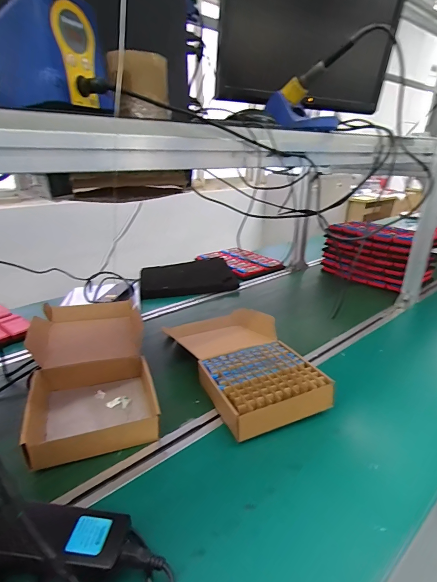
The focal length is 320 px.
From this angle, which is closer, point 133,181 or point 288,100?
point 133,181

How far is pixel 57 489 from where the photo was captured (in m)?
0.490

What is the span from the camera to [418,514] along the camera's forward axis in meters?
0.442

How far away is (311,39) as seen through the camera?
775 mm

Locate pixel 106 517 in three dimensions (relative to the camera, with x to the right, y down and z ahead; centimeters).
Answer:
(-13.6, 27.4, 39.2)

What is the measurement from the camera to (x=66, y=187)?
398mm

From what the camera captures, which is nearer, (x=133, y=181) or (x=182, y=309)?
(x=133, y=181)

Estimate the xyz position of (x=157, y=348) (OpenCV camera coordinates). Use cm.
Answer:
(-16.0, 15.1, 85.1)

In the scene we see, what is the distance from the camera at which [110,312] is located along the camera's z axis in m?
0.857

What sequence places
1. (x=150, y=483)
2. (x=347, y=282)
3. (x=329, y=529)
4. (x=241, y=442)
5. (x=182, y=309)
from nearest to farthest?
(x=329, y=529) → (x=150, y=483) → (x=241, y=442) → (x=182, y=309) → (x=347, y=282)

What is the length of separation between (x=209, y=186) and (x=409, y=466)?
8.590 ft

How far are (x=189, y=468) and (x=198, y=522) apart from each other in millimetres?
81

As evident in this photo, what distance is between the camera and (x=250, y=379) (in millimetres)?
616

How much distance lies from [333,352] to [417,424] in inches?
9.96

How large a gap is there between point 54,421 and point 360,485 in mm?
514

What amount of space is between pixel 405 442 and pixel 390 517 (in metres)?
0.144

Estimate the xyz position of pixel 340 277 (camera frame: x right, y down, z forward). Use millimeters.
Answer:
(502, -54, 1343)

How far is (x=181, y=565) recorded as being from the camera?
0.394m

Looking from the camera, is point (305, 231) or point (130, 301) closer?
point (130, 301)

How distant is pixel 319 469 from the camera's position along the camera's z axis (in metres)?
0.512

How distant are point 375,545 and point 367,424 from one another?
20.6cm

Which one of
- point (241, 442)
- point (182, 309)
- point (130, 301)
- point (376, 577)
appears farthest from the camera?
point (182, 309)

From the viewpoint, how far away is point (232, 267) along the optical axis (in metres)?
1.319
